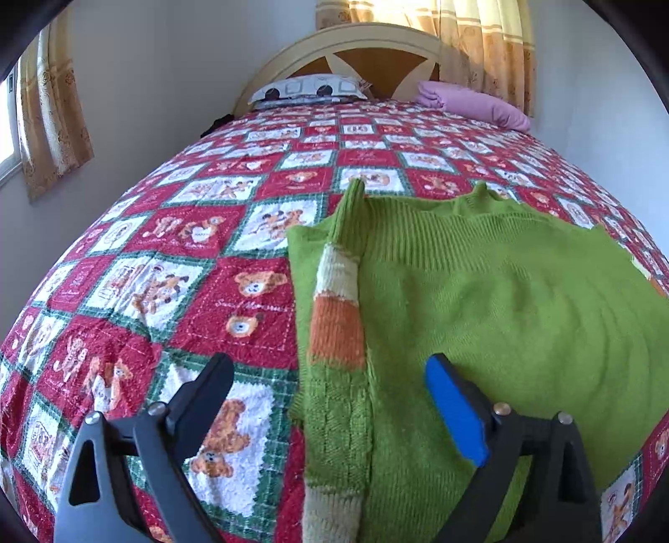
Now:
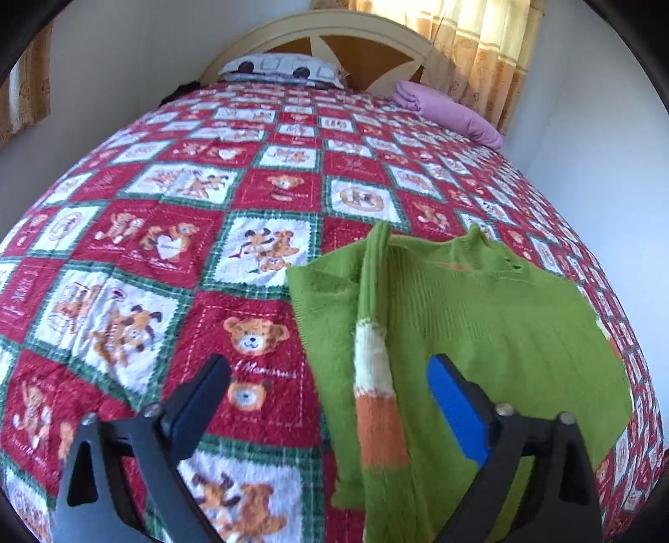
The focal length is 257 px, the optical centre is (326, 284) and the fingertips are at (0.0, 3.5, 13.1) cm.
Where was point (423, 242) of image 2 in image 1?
[422, 200]
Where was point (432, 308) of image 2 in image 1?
[419, 244]
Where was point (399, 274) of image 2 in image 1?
[383, 218]
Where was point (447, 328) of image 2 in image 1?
[436, 261]
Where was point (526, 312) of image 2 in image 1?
[542, 251]
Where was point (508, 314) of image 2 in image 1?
[518, 252]
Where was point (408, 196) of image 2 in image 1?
[417, 172]
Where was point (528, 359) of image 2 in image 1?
[544, 293]
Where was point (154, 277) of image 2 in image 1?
[186, 255]
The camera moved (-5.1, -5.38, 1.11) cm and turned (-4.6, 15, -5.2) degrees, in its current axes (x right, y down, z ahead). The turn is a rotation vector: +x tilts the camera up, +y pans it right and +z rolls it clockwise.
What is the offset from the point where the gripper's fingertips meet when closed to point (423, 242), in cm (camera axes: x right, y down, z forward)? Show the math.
Match in image 1: (422, 200)
Lens distortion: small
Without the rotation = (422, 200) rotated by (4.6, -15, 5.2) degrees = (360, 189)
Parallax in x = 360 - 423 = -63 px
Pixels from centre = 360 - 326 = 34 px
Depth = (focal length · move right - pixels from centre · move ahead) / parallax = (257 · (-5.1) - 34 · 1.11) / (-63) = (-1310.7 - 37.74) / (-63) = -1348.44 / (-63) = 21.4 cm
Right of the camera ≈ 8.6 cm
Down from the camera ≈ -3.8 cm
From the fingertips = (right, down, depth) - fingertips = (8.6, -3.8, 21.4) - (0.0, 3.5, 13.1) = (8.6, -7.3, 8.3) cm
Would the fingertips close on that exact spot? no
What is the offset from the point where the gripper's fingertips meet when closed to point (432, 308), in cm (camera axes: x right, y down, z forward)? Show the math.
Match in image 1: (419, 244)
Lens distortion: small
Without the rotation = (419, 244) rotated by (4.6, -15, 5.2) degrees = (353, 231)
Parallax in x = 353 - 432 = -79 px
Pixels from centre = 353 - 326 = 27 px
Depth = (focal length · move right - pixels from centre · move ahead) / parallax = (257 · (-5.1) - 27 · 1.11) / (-79) = (-1310.7 - 29.97) / (-79) = -1340.67 / (-79) = 17.0 cm
Right of the camera ≈ 7.5 cm
Down from the camera ≈ 1.7 cm
From the fingertips = (right, down, depth) - fingertips = (7.5, 1.7, 17.0) - (0.0, 3.5, 13.1) = (7.5, -1.8, 3.9) cm
Would the fingertips close on that exact spot? no
